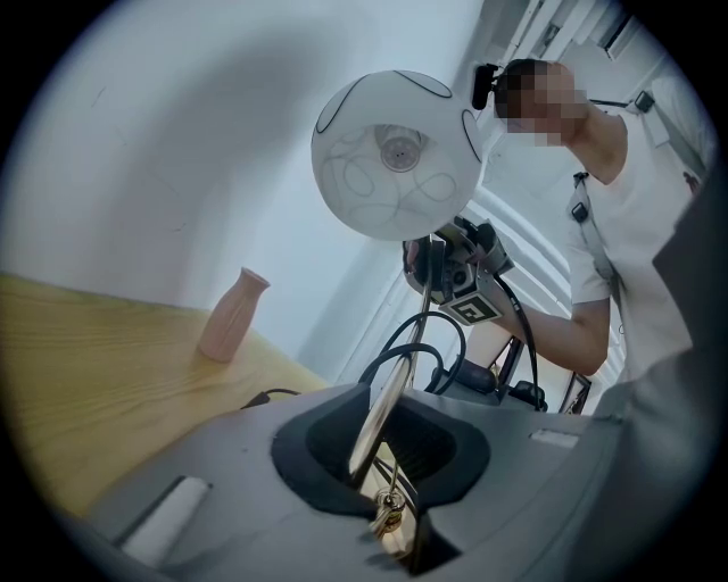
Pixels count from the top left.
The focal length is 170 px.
Q: What's the camera depth reading for the point at (480, 283)? [centimeters] No need to be exact.
A: 18
Q: Work out how far the point at (348, 325) is from the camera's viewpoint. [centimeters] No need to be exact.
A: 114
Q: At what distance from the camera does the point at (321, 373) appear? [centimeters] No need to be exact.
A: 107
Q: At what distance from the camera does the point at (449, 332) appear? [centimeters] No need to be exact.
A: 132
Q: Please tell me the depth of the point at (365, 283) as seen from the camera. [centimeters] No need to be exact.
A: 126
Q: Depth reading at the point at (521, 252)? [centimeters] No need to be exact.
A: 108
